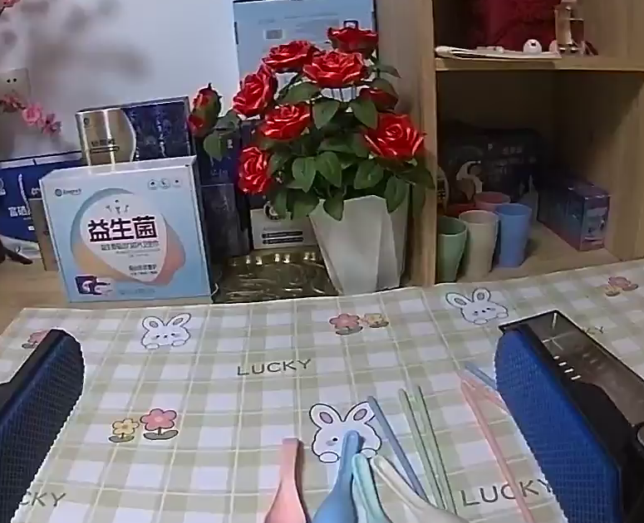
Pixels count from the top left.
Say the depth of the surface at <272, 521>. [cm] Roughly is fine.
41cm
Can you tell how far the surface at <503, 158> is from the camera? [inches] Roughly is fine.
40in
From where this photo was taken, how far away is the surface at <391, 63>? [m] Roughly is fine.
0.82m
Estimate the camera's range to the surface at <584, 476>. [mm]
77mm
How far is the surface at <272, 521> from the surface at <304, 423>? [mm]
147mm
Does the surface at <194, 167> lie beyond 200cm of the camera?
no
